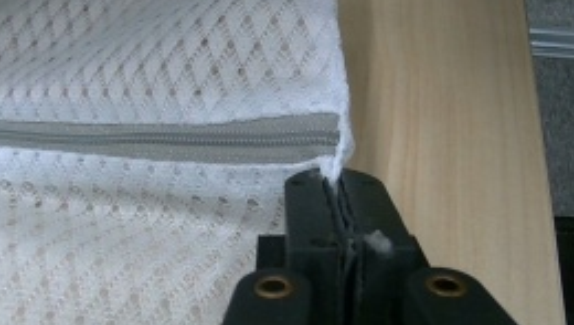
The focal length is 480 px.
> How far into the scene is the spot at [360, 135], counting from the camera? In mm, please.
143 millimetres.
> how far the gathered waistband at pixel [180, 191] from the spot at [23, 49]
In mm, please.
I can't tell, because I don't see any gathered waistband.
> Locate the zipper and estimate the distance from the camera (mm).
[98, 135], 133 millimetres
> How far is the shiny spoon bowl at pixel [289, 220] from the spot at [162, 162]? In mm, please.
I don't see any shiny spoon bowl in this image.
> Which sits further from the lens, the spot at [405, 58] or the spot at [193, 321]?
The spot at [405, 58].
